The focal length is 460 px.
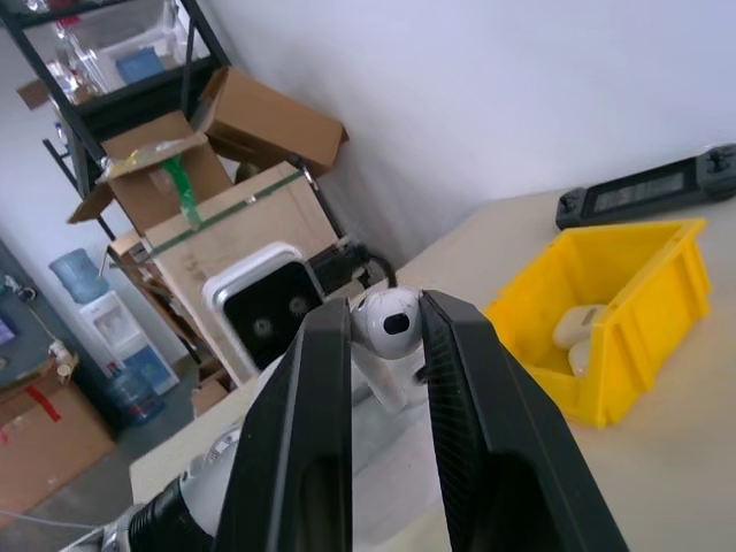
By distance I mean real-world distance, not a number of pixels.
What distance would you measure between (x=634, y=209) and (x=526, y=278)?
0.29 metres

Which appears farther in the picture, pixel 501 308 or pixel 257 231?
pixel 257 231

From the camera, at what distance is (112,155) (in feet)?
3.85

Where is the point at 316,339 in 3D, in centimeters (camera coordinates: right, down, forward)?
(-0.7, 1.1, 7.5)

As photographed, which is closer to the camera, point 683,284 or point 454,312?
point 454,312

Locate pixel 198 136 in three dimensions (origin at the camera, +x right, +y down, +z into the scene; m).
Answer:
(-0.410, -0.349, 1.133)

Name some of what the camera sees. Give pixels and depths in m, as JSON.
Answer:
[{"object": "single white earbud", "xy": [388, 321], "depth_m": 0.099}]

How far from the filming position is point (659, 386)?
326 mm

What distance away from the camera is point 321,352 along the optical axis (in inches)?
2.86

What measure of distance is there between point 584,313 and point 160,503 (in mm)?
370

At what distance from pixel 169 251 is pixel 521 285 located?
2.897ft

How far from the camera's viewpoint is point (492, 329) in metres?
0.08

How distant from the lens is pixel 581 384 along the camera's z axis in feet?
1.07

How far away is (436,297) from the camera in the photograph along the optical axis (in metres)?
0.10

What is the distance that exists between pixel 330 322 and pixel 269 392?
0.058 ft

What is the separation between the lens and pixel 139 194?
1.12 meters

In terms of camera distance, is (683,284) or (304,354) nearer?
(304,354)

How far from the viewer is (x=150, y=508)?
27.0 cm
